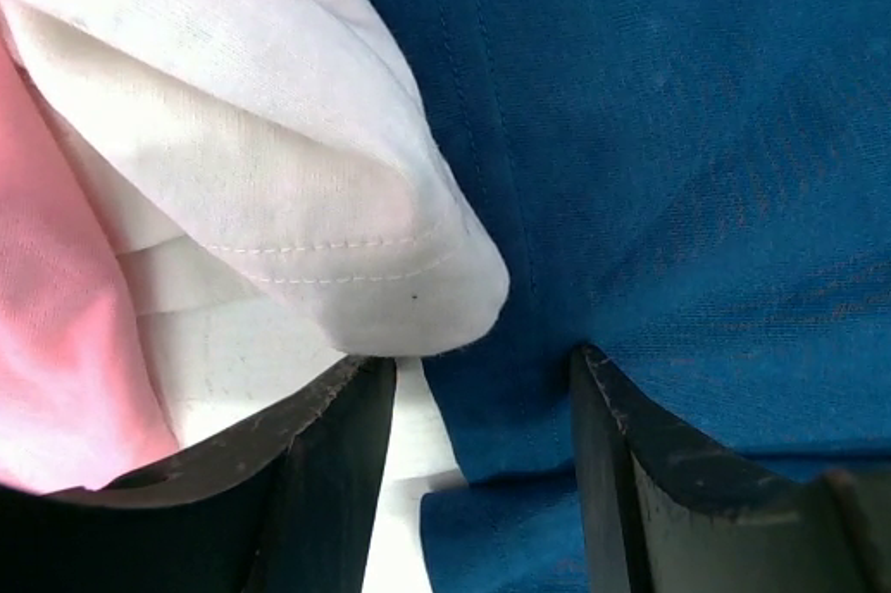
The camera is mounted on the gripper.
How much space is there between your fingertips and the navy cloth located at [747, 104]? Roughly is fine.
approx. 7 cm
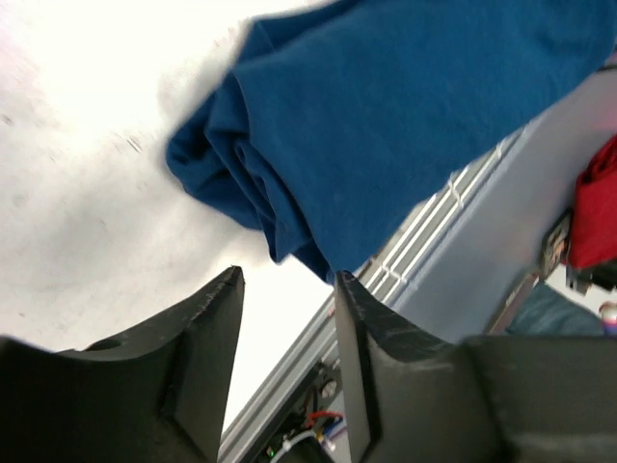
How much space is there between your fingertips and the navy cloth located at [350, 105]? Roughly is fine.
approx. 8 cm
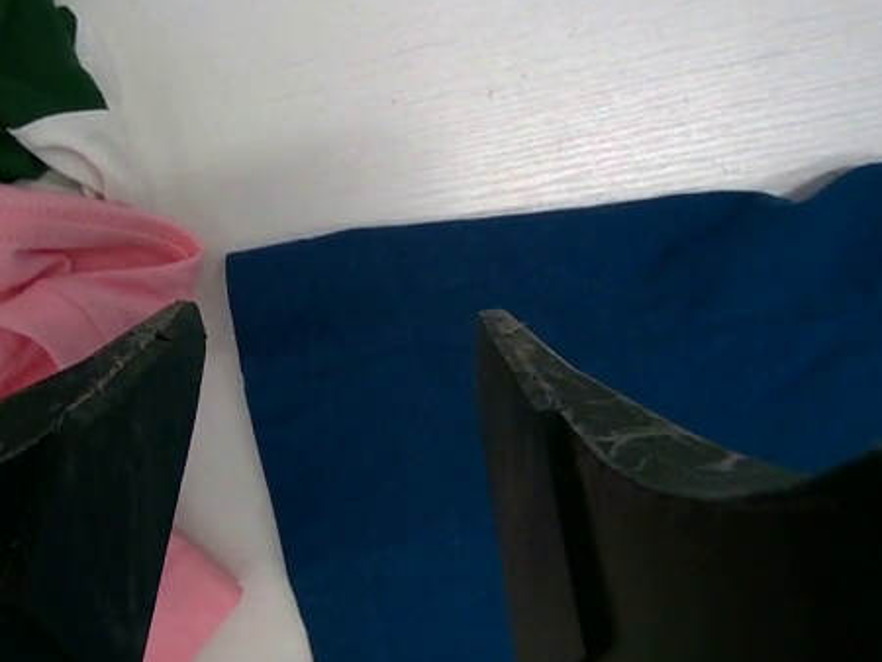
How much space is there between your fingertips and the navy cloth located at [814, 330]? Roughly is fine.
approx. 16 cm
